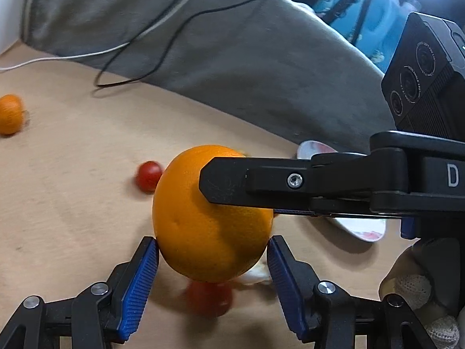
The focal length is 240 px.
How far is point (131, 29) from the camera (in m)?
0.261
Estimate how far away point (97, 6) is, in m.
0.228
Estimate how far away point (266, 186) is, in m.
0.081
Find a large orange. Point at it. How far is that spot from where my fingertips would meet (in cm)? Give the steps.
Where the fingertips would meet: pixel (213, 241), depth ≈ 13.1 cm
Large orange: pixel (210, 242), depth ≈ 10.2 cm
Forward = object depth - fingertip depth = 10.2 - 13.1 = -2.9 cm
Right of the fingertips ≈ -0.1 cm
Down from the fingertips ≈ -0.7 cm
Straight-line distance = √(forward² + right² + down²) = √((-2.9)² + (-0.1)² + (-0.7)²) = 3.0 cm
